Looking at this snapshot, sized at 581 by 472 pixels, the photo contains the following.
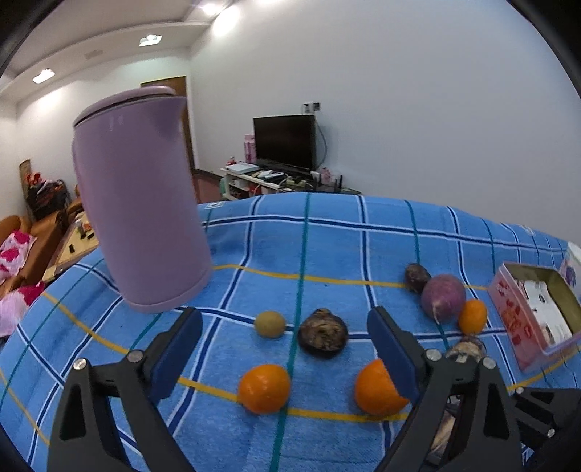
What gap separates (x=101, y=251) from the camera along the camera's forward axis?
0.611 feet

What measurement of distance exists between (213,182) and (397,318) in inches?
145.27

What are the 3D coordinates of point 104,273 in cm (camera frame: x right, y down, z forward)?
(-25.8, 3.6, 24.2)

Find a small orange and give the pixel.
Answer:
(472, 316)

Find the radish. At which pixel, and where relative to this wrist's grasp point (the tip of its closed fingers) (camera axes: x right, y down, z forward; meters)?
(442,295), offset (0.155, 0.011, 0.043)

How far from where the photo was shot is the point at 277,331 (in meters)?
0.19

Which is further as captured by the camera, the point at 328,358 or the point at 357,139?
the point at 357,139

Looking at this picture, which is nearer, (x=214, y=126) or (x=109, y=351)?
(x=109, y=351)

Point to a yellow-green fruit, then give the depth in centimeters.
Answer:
[269,324], 18.5 centimeters

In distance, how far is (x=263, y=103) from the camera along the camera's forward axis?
1920 mm

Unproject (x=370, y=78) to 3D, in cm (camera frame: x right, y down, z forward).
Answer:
(56.8, -111.1, 105.1)

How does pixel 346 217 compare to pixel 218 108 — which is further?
pixel 218 108

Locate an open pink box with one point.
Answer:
[533, 319]

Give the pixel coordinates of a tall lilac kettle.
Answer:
[141, 203]

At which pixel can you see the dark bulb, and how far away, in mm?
(322,339), 166 mm

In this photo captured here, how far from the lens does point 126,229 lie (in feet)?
0.56

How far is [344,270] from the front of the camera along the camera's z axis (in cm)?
26.4

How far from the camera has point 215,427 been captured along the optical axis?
0.382ft

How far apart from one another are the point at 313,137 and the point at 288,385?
1667mm

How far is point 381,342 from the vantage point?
0.298ft

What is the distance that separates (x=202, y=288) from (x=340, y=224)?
0.20 m

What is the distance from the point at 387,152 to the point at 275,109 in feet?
3.94

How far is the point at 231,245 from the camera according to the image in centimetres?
30.9
